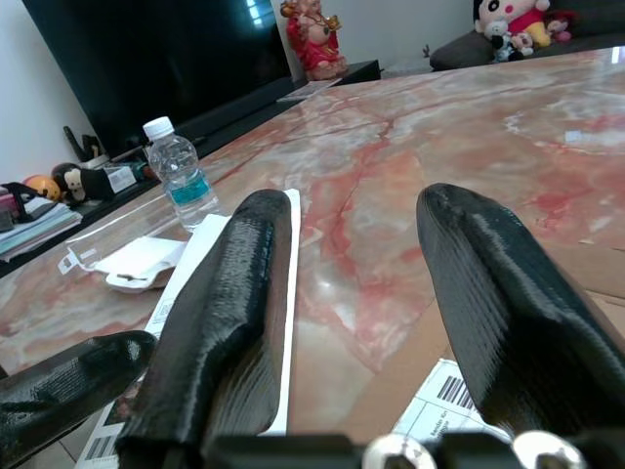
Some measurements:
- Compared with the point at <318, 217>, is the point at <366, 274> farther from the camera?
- Nope.
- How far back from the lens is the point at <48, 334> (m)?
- 0.382m.
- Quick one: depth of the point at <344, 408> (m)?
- 0.224m.
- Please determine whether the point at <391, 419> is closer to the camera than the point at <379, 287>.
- Yep.
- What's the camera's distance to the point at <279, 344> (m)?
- 0.071m.
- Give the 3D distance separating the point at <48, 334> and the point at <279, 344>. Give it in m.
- 0.406m.
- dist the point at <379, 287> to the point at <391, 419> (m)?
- 0.111m.
